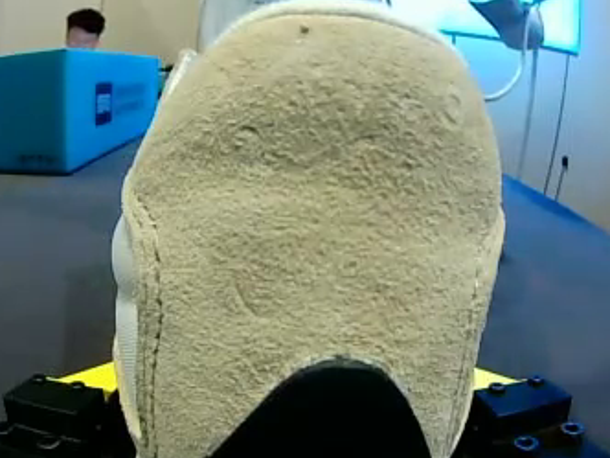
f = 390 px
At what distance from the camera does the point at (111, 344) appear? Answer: It's roughly 5.9 inches from the lens.
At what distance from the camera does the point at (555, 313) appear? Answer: It's roughly 8.1 inches from the lens.
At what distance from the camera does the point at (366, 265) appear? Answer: It's roughly 2.2 inches from the lens.
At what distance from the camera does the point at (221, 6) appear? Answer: It's roughly 4.7 inches from the lens.
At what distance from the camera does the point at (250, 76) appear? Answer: It's roughly 2.1 inches from the lens.
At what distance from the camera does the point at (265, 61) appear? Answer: It's roughly 2.1 inches from the lens.
